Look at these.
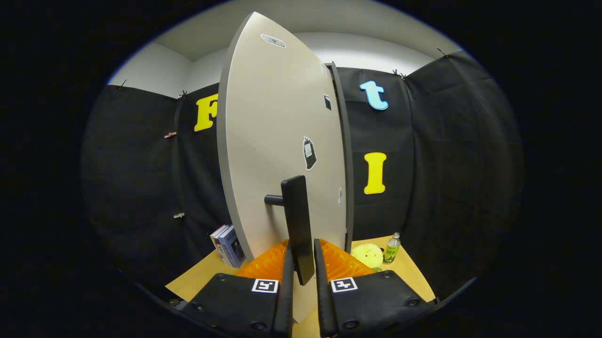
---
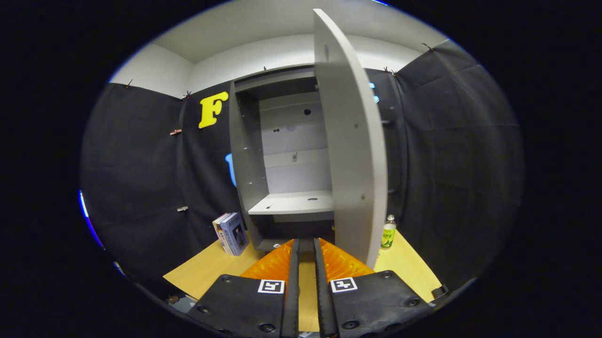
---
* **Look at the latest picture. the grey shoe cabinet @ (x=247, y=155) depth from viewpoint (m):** 0.620
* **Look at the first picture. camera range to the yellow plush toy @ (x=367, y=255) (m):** 0.559
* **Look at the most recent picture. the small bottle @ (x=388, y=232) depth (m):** 0.606
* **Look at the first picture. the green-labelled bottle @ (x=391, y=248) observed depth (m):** 0.543
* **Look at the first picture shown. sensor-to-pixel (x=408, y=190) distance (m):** 0.903
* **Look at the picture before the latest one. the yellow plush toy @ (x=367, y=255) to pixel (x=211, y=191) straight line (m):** 1.042
